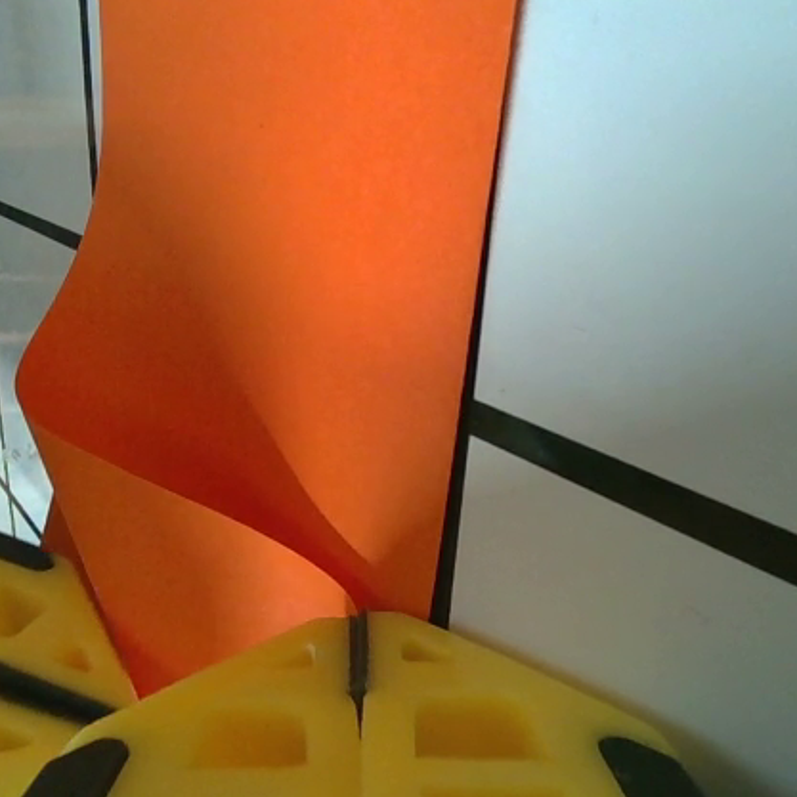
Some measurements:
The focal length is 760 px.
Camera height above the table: 5.7 cm
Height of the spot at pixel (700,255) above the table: 0.0 cm
